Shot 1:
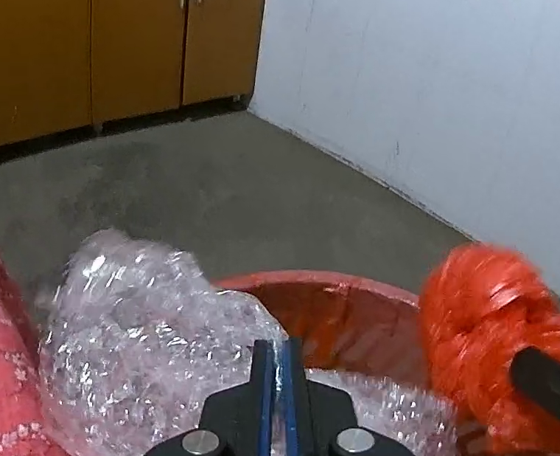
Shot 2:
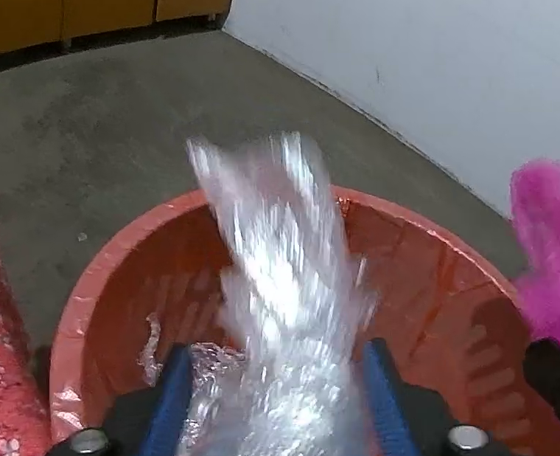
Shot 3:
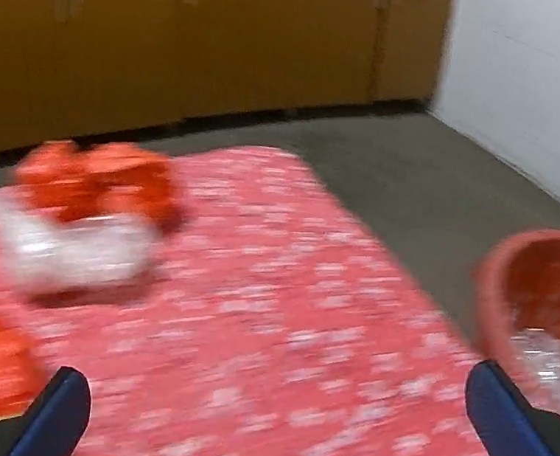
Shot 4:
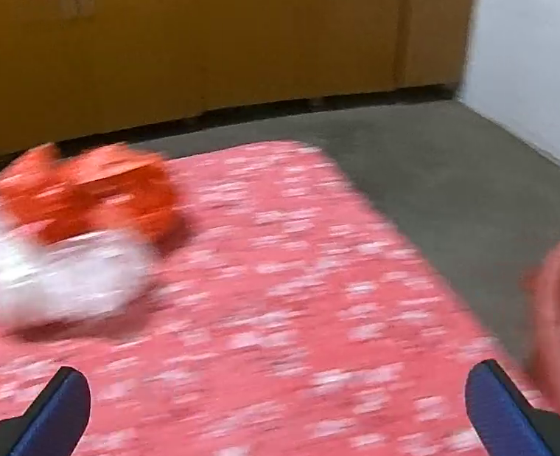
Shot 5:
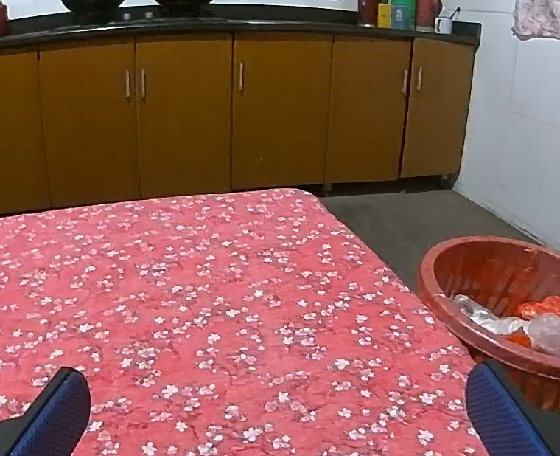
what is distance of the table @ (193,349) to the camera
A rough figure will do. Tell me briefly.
0.3 m from the camera.
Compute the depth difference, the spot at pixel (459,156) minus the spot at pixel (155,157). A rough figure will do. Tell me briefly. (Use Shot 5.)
Approximately 0.4 m.
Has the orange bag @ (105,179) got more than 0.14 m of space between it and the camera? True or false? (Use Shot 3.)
True
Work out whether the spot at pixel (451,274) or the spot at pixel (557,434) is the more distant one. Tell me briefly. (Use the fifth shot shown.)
I think the spot at pixel (451,274).
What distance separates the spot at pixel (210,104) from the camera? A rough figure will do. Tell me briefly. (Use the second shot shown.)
Maybe 1.3 m.
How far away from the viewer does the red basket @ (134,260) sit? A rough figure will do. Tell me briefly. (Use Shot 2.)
I'd say 0.2 m.
